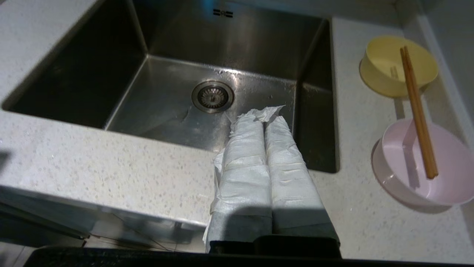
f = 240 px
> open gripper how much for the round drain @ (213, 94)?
about 11.6 cm
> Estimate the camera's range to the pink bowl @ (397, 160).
about 33.1 cm
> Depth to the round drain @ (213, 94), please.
about 67.0 cm
